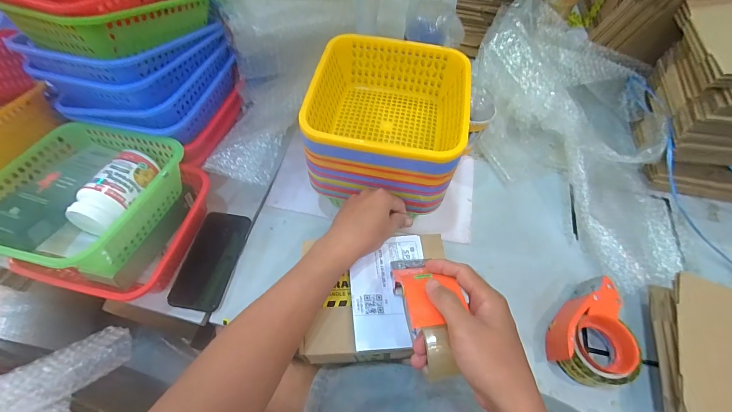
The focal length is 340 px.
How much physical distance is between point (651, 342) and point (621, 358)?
6.9 cm

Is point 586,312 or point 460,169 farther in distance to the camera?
point 460,169

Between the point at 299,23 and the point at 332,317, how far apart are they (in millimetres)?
446

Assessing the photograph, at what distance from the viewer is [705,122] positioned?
543mm

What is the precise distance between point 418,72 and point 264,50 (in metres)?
0.25

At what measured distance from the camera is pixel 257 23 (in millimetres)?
476

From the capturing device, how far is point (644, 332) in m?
0.53

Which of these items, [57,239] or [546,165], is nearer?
[57,239]

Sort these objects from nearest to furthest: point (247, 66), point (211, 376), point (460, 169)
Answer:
1. point (211, 376)
2. point (247, 66)
3. point (460, 169)

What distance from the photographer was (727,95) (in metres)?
0.52

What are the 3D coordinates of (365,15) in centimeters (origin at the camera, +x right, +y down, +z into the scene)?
(-0.1, -31.6, 56.0)

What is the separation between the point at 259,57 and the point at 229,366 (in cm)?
45.1

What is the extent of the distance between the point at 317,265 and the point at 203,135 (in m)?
0.34

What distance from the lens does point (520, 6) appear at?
30.07 inches

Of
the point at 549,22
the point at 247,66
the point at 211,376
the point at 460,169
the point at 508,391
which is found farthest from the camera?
the point at 549,22

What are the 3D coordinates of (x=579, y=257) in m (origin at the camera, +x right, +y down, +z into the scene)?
(0.377, 0.091, 0.597)

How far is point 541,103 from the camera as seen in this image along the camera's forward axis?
681 millimetres

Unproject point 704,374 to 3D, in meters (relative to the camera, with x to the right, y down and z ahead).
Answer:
(0.529, 0.263, 0.527)

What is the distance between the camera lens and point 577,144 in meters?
0.61

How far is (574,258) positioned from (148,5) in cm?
76.1

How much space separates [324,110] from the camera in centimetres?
51.1

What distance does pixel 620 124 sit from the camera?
2.504 ft
